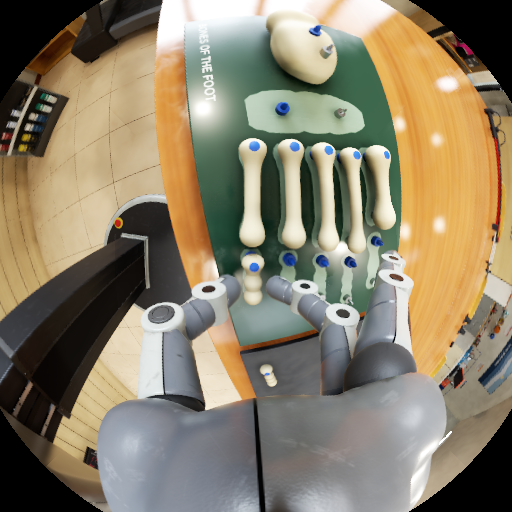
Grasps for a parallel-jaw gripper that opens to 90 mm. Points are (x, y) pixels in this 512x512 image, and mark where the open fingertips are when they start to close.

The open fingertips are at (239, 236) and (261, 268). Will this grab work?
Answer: No

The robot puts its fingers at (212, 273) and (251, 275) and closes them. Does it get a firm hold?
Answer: No

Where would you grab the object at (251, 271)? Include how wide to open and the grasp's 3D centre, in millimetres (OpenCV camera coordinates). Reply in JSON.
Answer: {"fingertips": [[231, 275], [270, 273]], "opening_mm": 37, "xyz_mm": [-5, 18, 170]}

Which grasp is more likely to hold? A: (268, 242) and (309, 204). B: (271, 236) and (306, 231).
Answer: B

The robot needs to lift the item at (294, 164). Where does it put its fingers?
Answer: [[269, 193], [306, 192]]

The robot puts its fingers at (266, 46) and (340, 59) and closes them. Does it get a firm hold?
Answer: Yes

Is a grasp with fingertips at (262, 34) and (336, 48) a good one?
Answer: Yes

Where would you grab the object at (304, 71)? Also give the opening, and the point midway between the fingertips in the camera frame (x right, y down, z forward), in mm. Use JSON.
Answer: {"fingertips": [[260, 39], [338, 48]], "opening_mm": 84, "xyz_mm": [45, -205, 77]}

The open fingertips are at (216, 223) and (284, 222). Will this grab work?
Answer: No

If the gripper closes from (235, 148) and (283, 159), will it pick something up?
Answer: No

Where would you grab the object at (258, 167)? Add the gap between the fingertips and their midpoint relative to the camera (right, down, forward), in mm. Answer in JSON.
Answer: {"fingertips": [[230, 193], [271, 193]], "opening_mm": 34, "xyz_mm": [-4, -53, 145]}

